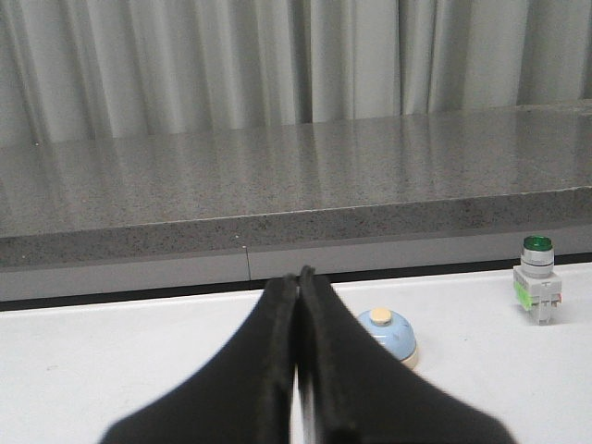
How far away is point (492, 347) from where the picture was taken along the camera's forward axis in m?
0.41

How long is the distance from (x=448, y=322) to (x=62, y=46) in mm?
1049

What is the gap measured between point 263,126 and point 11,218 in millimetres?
665

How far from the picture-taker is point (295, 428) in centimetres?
31.0

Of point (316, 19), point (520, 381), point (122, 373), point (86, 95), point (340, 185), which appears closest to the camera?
point (520, 381)

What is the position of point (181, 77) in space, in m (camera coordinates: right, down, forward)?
(-0.272, -0.294, 1.077)

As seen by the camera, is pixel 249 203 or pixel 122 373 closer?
pixel 122 373

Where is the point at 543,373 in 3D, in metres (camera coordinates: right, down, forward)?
(0.203, 0.141, 0.376)

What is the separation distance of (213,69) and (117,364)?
2.662 feet

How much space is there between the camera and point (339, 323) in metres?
0.09

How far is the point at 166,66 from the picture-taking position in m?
1.06

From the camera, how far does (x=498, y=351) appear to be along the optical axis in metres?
0.41

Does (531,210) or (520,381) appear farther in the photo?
(531,210)

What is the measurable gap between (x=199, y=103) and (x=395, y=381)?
1.11 meters

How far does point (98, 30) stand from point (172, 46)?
16.7cm

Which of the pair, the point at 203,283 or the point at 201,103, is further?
the point at 201,103

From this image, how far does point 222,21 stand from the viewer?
1027 millimetres

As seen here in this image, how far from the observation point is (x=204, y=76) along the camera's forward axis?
1107 mm

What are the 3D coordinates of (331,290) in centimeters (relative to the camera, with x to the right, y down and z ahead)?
(0.9, 2.2, 11.1)

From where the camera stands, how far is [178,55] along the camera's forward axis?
3.483 feet

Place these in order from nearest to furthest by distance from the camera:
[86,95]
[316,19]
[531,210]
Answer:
1. [531,210]
2. [316,19]
3. [86,95]

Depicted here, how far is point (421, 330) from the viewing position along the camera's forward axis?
1.457 feet

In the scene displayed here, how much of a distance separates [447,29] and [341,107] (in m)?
0.30
